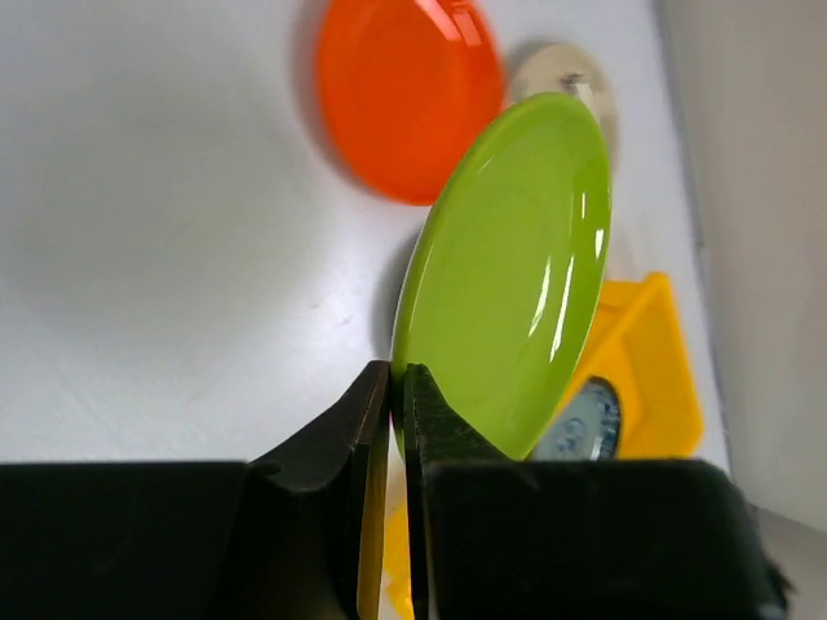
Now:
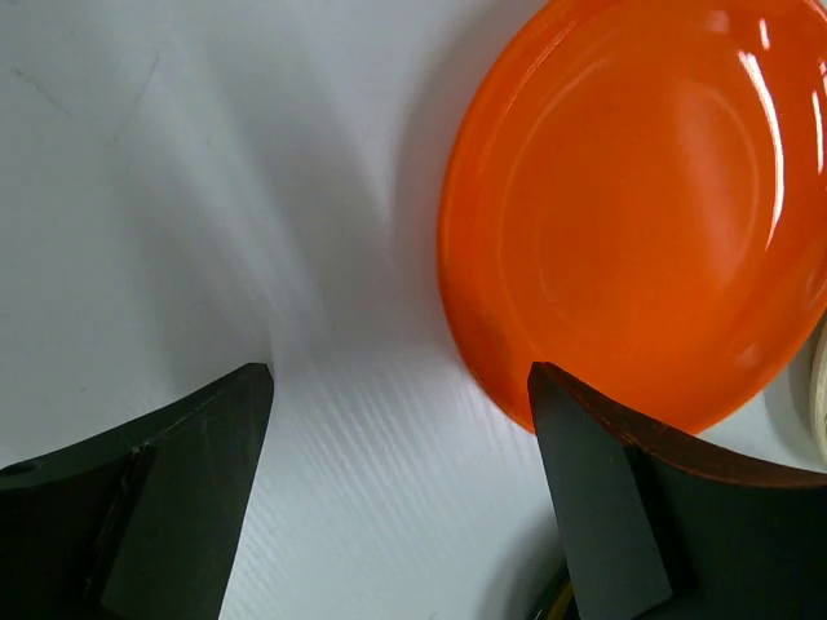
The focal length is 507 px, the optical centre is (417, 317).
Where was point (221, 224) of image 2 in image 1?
[202, 75]
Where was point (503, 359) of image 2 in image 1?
[352, 151]
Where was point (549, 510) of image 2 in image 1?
[393, 247]
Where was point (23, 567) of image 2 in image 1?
on the gripper
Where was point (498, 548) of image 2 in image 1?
[370, 272]
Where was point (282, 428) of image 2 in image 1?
[246, 194]
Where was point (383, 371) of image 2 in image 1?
[293, 160]
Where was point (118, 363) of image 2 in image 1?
[156, 154]
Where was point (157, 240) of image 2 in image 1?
[171, 83]
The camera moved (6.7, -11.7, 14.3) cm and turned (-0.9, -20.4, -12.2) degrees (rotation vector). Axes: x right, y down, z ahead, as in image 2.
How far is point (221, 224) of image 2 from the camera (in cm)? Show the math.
Same point in image 1: (202, 75)
Lens distortion: small
With the camera's turn undone = (202, 75) rotated by (0.9, 20.4, 12.2) degrees = (444, 61)
Disparity in x = 444 - 221 = 223 px
Pixels from centre = 444 - 417 = 27 px
Depth = (focal length · move right - pixels from centre · move ahead) / disparity = (507 · 6.7 - 27 · 14.3) / 223 = (3396.9 - 386.1) / 223 = 3010.8 / 223 = 13.5 cm
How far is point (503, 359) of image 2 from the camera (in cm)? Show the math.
Same point in image 1: (352, 151)
Lens distortion: small
With the camera's turn undone = (352, 151) rotated by (0.9, 20.4, 12.2) degrees = (573, 146)
Disparity in y = 146 - 359 = -213 px
Pixels from centre = 146 - 317 = -171 px
Depth = (focal length · move down - pixels from centre · move ahead) / disparity = (507 · (-11.7) - (-171) · 14.3) / (-213) = (-5931.9 - (-2445.3)) / (-213) = -3486.6 / (-213) = 16.4 cm
